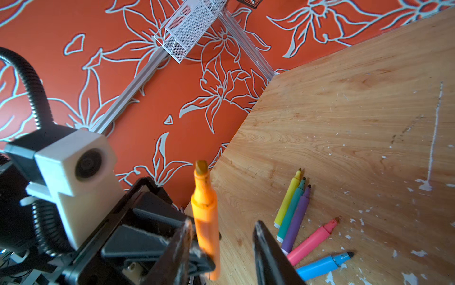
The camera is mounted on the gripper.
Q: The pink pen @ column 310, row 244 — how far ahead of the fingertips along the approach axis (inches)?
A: 3.4 in
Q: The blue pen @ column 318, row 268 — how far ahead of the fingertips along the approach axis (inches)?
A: 2.3 in
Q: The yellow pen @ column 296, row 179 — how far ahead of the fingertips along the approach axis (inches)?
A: 7.7 in
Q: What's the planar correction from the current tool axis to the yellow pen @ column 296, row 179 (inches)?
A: 6.2 in to the right, 5.2 in down
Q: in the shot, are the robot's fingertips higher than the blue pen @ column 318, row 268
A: yes
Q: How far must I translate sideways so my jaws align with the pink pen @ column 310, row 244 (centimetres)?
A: 13.8 cm to the right
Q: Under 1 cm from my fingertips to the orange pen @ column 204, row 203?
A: no
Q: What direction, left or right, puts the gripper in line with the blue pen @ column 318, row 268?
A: right
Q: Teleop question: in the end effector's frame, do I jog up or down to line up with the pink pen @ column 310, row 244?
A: down
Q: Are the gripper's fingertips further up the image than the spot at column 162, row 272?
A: yes
